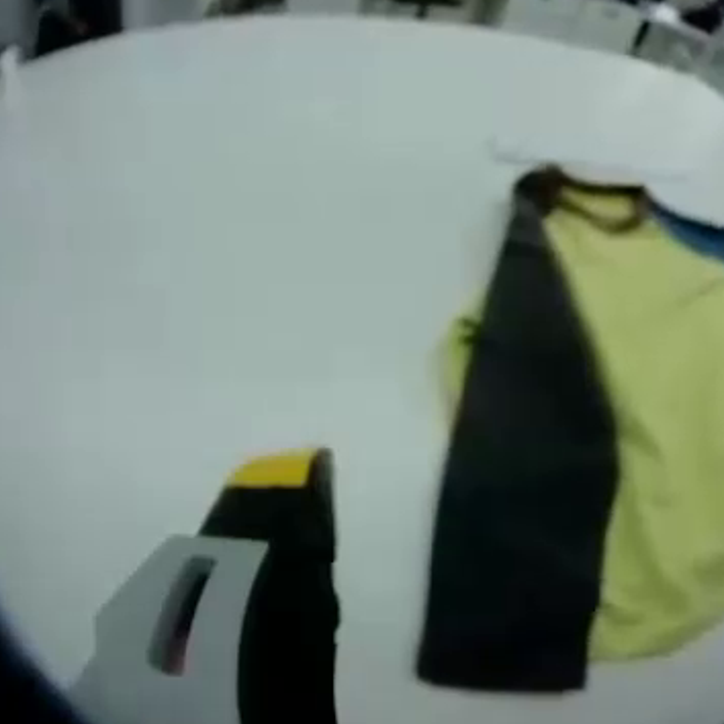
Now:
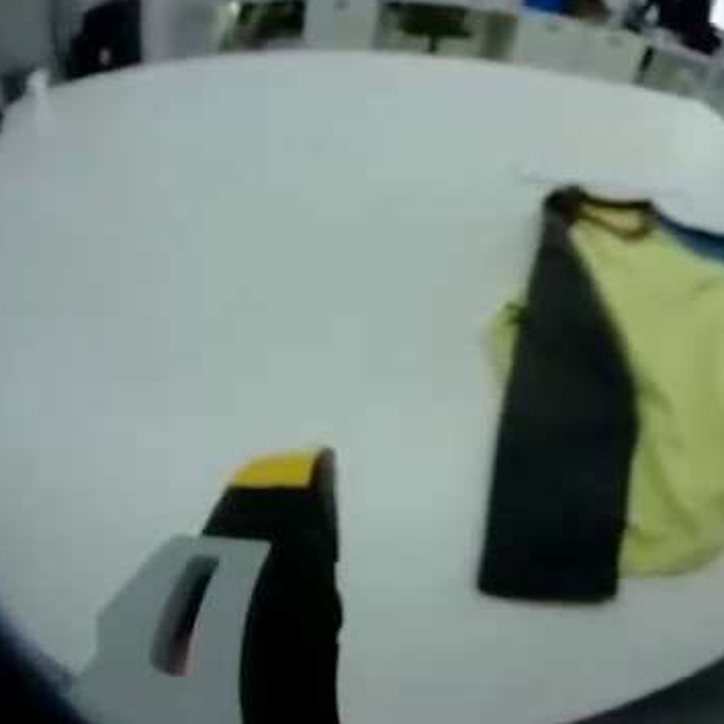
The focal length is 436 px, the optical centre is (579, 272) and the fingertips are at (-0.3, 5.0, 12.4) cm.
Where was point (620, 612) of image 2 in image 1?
[591, 700]
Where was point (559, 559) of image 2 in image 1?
[516, 641]
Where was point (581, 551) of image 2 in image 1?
[545, 630]
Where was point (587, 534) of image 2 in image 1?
[553, 609]
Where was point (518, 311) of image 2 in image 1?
[473, 329]
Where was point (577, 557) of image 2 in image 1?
[539, 638]
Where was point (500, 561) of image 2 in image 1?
[443, 646]
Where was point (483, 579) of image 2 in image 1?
[423, 667]
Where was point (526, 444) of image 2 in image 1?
[477, 492]
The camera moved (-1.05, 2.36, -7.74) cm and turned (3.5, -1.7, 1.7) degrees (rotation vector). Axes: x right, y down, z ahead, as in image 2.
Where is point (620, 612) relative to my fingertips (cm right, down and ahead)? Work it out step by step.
Match in image 1: (591, 700)
Lens distortion: too large to triangulate
Depth by eye ≈ 21.5 cm
Right of the camera ≈ 2.7 cm
Down from the camera ≈ 21.8 cm
Offset = (right, down, depth) - fingertips = (2.7, 21.8, 21.5) - (-0.3, 5.0, 12.4) = (3.0, 16.8, 9.1) cm
Between the fingers? no
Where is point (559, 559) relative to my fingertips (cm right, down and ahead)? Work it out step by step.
Match in image 1: (516, 641)
Lens distortion: too large to triangulate
Depth by eye ≈ 22.9 cm
Right of the camera ≈ -1.2 cm
Down from the camera ≈ 17.9 cm
Offset = (right, down, depth) - fingertips = (-1.2, 17.9, 22.9) - (-0.3, 5.0, 12.4) = (-0.9, 12.9, 10.5) cm
Between the fingers? no
